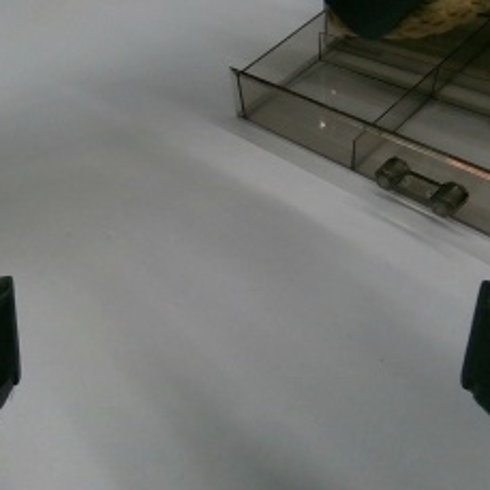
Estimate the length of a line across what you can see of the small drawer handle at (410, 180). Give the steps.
Actual size ≈ 3.4 cm
Endpoints: (381, 166), (460, 204)
Size in the image = sqrt((460 - 381)^2 + (204 - 166)^2) = 88 px
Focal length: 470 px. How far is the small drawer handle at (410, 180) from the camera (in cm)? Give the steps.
Depth = focal length * actual size / size in the image = 470 * 3.4 / 88 = 18.2 cm
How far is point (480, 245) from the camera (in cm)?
18.2
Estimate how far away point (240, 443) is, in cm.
15.5
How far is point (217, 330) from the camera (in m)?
0.183
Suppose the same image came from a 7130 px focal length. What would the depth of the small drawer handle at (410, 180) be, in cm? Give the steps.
Depth = focal length * actual size / size in the image = 7130 * 3.4 / 88 = 275.5 cm
